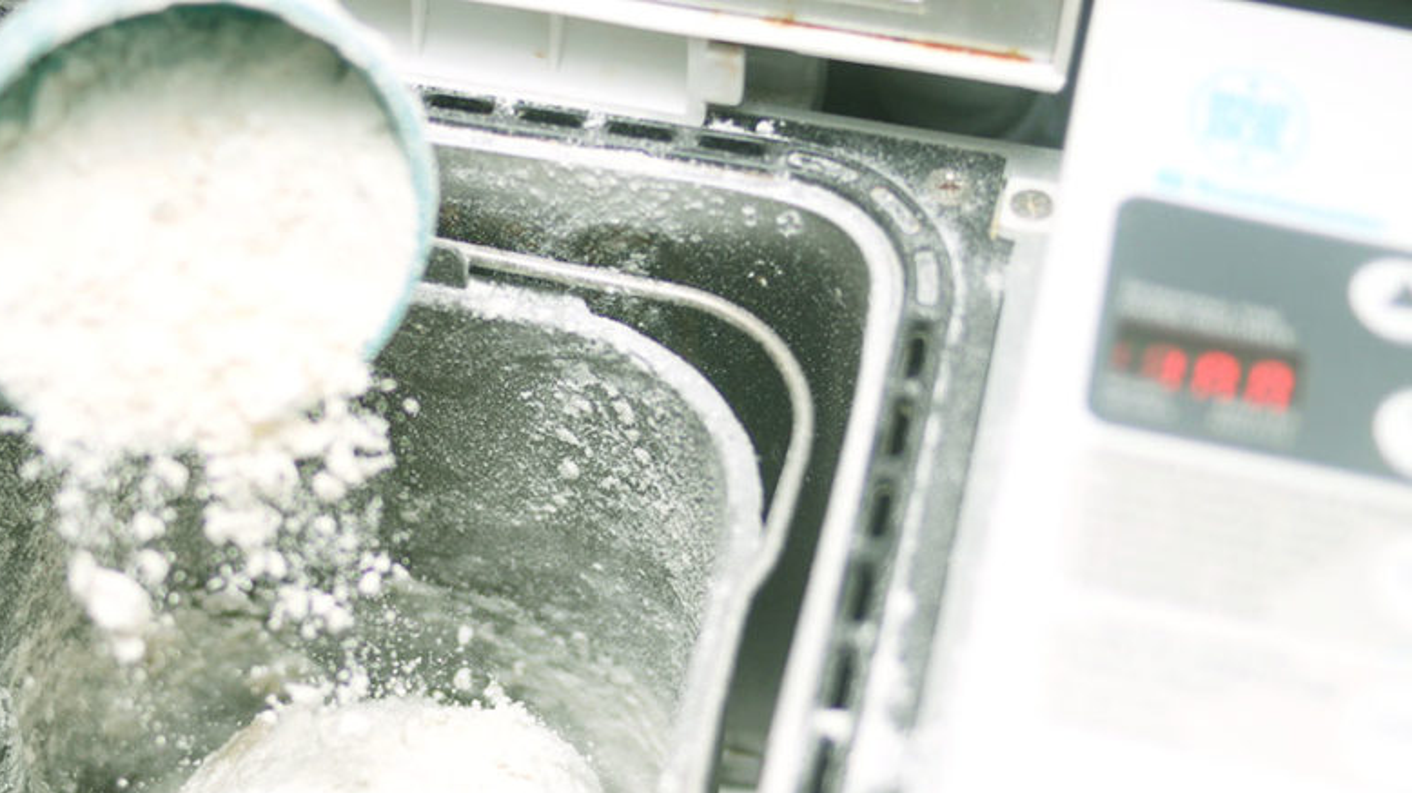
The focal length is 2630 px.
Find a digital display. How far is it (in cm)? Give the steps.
Pixel: (1206, 369)
Edges: (1109, 347), (1302, 387)
Size in the image = sqrt((1302 - 1109)^2 + (387 - 347)^2) = 197 px
Actual size: about 3.7 cm
Depth = focal length * actual size / size in the image = 2630 * 3.7 / 197 = 49.4 cm
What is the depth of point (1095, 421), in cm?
49.3
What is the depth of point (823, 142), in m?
0.576
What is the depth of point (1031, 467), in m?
0.491
